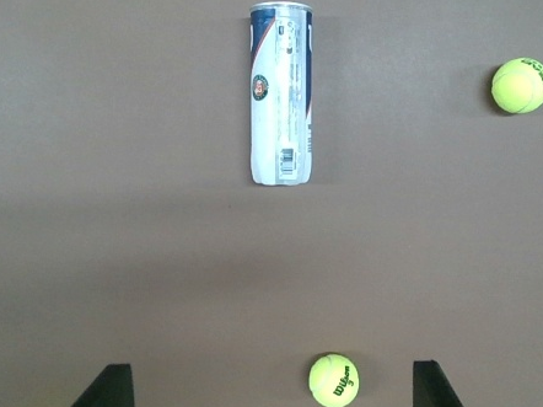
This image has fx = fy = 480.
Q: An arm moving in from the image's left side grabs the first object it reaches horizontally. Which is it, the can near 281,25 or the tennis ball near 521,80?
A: The can
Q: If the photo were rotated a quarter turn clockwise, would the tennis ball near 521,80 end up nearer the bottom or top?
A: Bottom
